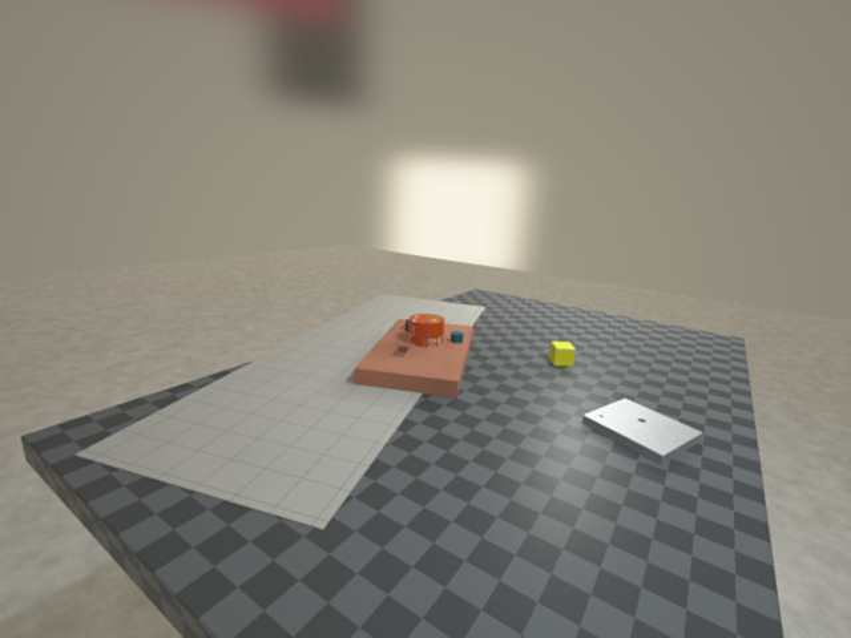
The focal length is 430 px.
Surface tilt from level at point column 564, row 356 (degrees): 90
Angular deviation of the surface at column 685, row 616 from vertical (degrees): 90
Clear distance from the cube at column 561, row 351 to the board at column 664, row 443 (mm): 116
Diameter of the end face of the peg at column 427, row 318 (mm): 50
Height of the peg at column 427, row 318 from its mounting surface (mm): 34
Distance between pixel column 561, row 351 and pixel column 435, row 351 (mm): 180
